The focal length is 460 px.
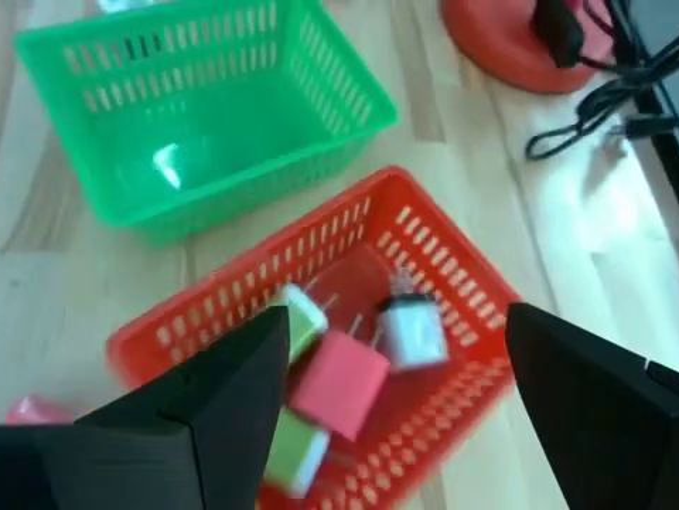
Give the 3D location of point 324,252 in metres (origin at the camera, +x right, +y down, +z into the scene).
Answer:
(-0.007, -0.001, 0.243)

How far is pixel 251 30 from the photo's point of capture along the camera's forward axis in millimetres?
276

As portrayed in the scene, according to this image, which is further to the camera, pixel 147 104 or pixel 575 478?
pixel 147 104

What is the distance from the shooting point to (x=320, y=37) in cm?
26.9

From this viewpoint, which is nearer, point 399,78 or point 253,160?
point 253,160

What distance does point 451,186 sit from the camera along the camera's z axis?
303 mm

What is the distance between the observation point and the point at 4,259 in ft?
0.76

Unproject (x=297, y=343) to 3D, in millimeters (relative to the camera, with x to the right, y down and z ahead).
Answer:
(-19, 40, 212)

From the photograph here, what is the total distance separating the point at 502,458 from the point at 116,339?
7.58 inches

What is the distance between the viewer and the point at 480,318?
0.754 feet

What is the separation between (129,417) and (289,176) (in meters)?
0.19

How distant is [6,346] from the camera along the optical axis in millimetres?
217

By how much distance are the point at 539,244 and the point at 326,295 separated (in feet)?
0.49

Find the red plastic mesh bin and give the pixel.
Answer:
[474, 319]

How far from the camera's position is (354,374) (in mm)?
208

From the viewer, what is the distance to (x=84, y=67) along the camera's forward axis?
24.2 cm

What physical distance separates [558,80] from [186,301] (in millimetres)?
307

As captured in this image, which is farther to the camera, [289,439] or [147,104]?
[147,104]
